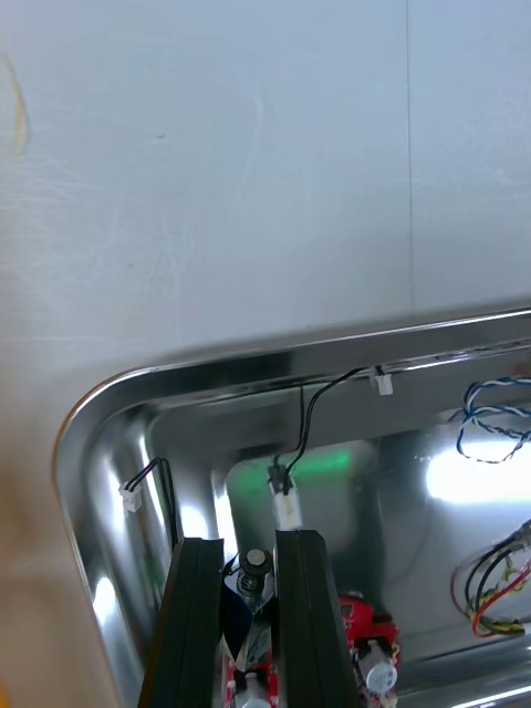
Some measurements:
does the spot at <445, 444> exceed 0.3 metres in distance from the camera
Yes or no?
No
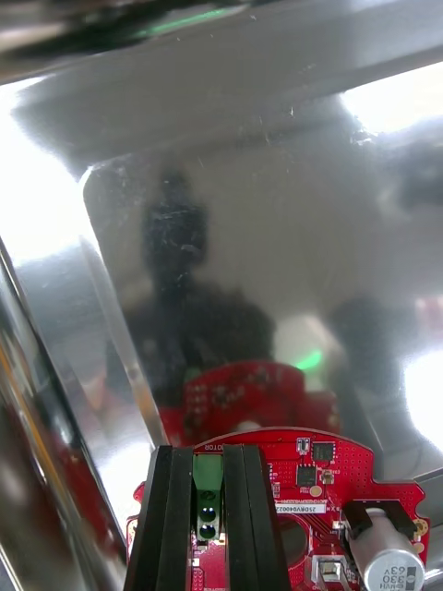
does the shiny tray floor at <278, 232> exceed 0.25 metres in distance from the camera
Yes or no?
No
